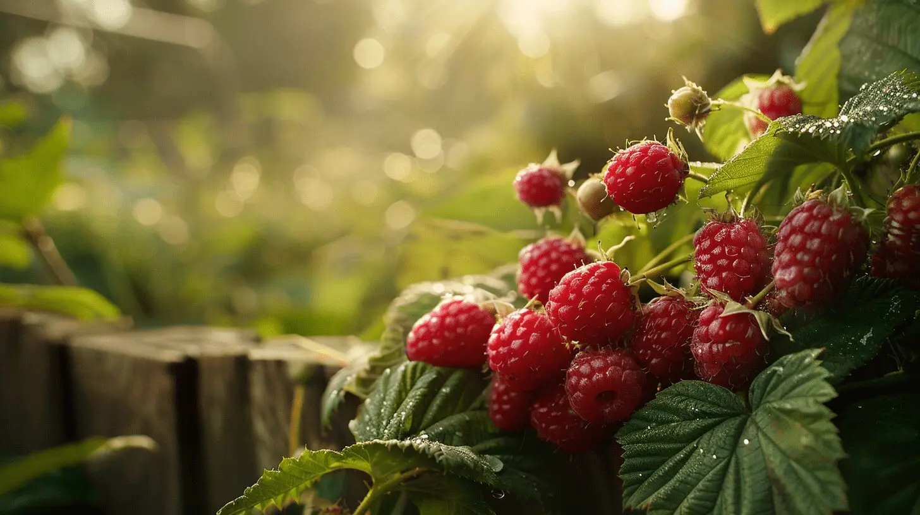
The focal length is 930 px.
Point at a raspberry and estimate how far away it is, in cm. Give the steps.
Pixel: (816, 253)
Opposite edges: (789, 306), (840, 207)
Apparent size = sqrt((840 - 789)^2 + (306 - 207)^2) = 111 px
True size ≈ 2.0 cm
Depth = focal length * true size / apparent size = 930 * 2.0 / 111 = 16.8 cm
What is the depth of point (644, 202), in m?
0.183
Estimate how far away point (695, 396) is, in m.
0.174
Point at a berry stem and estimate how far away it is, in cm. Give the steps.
Pixel: (661, 269)
Opposite edges: (629, 281), (692, 255)
Apparent size = sqrt((692 - 629)^2 + (281 - 255)^2) = 68 px
True size ≈ 1.4 cm
Depth = focal length * true size / apparent size = 930 * 1.4 / 68 = 19.1 cm
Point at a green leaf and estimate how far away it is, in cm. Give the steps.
Pixel: (415, 400)
Opposite edges: (349, 424), (481, 378)
Apparent size = sqrt((481 - 349)^2 + (424 - 378)^2) = 140 px
True size ≈ 3.3 cm
Depth = focal length * true size / apparent size = 930 * 3.3 / 140 = 21.9 cm
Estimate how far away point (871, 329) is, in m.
0.168
